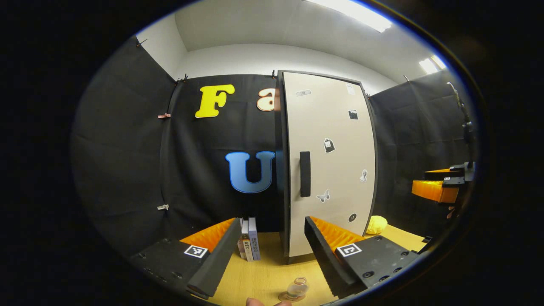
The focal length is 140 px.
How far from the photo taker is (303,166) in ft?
1.339

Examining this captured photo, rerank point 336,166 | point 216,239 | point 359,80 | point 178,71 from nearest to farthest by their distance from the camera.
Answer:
point 216,239
point 336,166
point 178,71
point 359,80

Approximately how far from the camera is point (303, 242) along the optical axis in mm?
409

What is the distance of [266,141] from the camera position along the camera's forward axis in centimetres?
92.5

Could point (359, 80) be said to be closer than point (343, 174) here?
No

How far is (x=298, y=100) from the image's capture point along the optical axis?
1.459ft

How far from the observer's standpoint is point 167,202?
703 mm

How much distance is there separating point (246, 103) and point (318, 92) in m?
0.630

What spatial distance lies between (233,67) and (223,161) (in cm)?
93.7

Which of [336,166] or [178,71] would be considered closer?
[336,166]

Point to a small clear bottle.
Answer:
(296, 288)

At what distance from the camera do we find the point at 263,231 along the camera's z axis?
2.804 feet

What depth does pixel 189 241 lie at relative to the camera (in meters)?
0.078

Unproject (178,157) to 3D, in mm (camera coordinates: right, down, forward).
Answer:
(-644, 26, 792)

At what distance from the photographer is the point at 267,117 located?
95.5 centimetres

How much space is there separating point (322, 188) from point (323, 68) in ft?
4.549

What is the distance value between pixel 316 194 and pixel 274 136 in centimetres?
60.8

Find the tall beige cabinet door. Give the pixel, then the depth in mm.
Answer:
(329, 162), 432 mm

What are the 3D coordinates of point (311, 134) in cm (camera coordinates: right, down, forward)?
(13.4, -7.6, 43.6)
